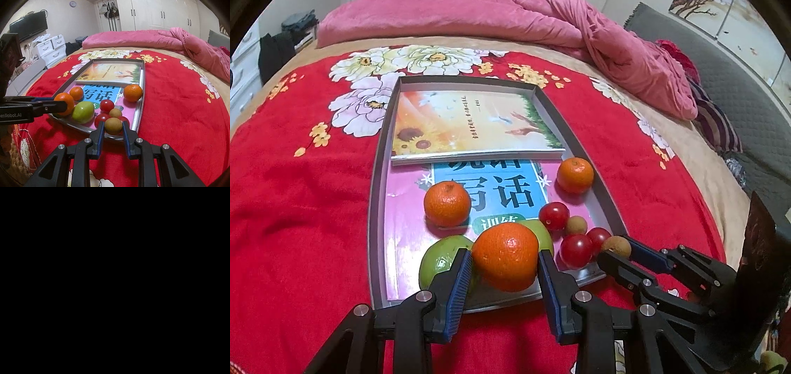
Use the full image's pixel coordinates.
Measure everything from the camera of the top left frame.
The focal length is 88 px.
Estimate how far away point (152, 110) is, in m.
0.172
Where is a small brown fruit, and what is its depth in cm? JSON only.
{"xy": [113, 126], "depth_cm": 10.7}
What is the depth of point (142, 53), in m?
0.399
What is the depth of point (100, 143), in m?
0.078
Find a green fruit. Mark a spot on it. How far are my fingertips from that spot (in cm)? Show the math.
Where the fingertips would meet: pixel (114, 124), depth: about 12.9 cm
Green fruit: pixel (83, 112), depth: about 15.0 cm
Ahead = object depth - fingertip depth = 15.0 - 12.9 = 2.1 cm
Right of the fingertips: about -5.5 cm
Down from the fingertips: about -1.5 cm
Total distance = sqrt(ahead^2 + right^2 + down^2) = sqrt(2.1^2 + (-5.5)^2 + (-1.5)^2) = 6.1 cm
